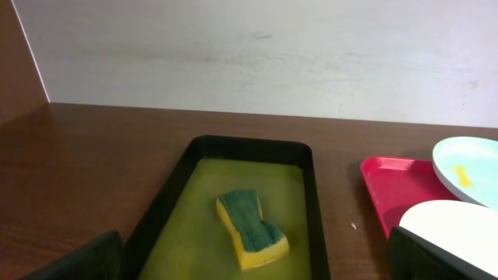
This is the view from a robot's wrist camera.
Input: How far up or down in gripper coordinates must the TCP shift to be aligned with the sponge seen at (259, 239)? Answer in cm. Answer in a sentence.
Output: The up/down offset of the sponge seen at (259, 239) from the tool axis, in the end effector's frame, is 13.2 cm down.
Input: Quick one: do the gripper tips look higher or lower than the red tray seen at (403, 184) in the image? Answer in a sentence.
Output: The gripper tips are lower in the image.
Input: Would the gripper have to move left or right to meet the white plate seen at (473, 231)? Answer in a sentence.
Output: To center on the white plate seen at (473, 231), the arm must translate right.
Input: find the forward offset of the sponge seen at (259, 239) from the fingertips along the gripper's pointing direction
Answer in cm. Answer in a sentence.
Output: The approach depth from the fingertips to the sponge seen at (259, 239) is about 13.5 cm.
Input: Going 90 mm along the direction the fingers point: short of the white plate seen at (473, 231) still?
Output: yes
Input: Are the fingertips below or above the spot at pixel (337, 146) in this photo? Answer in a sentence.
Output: In the photo, the fingertips are below the spot at pixel (337, 146).
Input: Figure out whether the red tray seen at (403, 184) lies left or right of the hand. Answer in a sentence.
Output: Compared with the jaws, the red tray seen at (403, 184) is off to the right.
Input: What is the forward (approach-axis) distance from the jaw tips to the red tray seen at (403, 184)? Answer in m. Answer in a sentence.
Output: Only counting the approach direction, the red tray seen at (403, 184) is forward of the fingertip plane by 0.274 m.
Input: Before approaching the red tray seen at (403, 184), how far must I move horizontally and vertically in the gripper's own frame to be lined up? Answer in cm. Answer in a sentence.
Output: The in-plane displacement from the gripper axis to the red tray seen at (403, 184) amounts to 22.5 cm to the right and 15.7 cm down.
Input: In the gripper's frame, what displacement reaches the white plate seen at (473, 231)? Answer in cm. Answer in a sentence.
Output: The hand-frame displacement from the fingertips to the white plate seen at (473, 231) is 26.7 cm to the right, 16.2 cm down and 17.9 cm forward.
